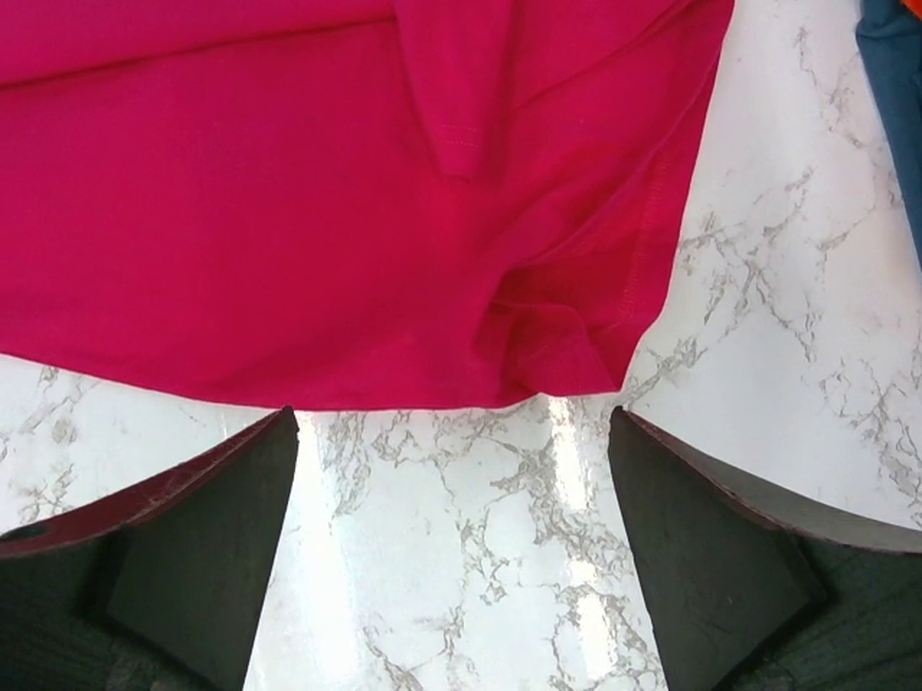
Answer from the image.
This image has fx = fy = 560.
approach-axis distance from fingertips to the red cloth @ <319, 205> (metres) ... 0.149
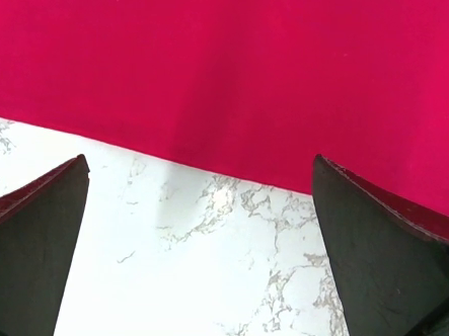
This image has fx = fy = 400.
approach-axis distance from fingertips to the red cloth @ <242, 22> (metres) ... 0.132
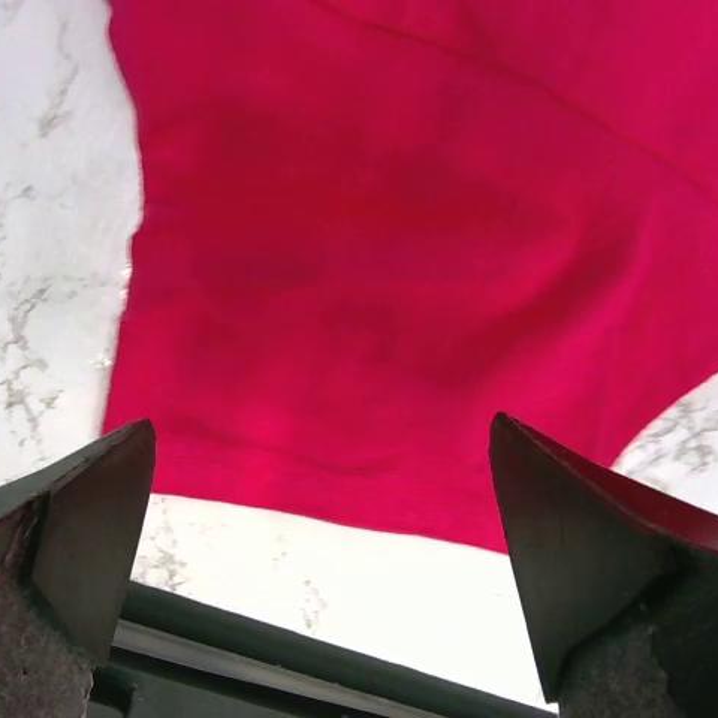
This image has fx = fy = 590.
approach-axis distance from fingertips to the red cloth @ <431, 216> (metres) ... 0.058
